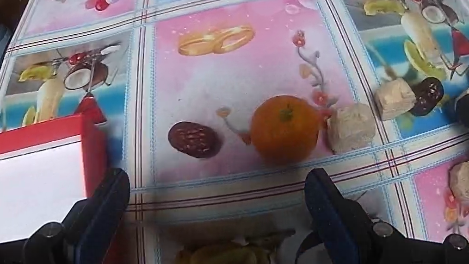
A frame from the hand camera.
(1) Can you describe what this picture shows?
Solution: A gripper is over a table with a colourful patterned tablecloth, on which there are an orange citrus fruit, wrinkled dark red dates, pale beige chunks and a red and white object.
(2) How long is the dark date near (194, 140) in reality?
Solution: ~3.1 cm
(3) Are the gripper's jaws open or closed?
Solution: The gripper's jaws are open, with a wide gap between them.
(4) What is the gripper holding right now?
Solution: Nothing
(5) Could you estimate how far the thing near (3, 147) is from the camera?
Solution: ~15.5 cm
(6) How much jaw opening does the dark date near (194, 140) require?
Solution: ~1.8 cm
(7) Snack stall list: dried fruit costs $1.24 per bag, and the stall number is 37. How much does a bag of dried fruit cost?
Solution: $1.24 per bag
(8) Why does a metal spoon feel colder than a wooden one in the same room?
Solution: Metal conducts heat away from your hand faster than wood does.
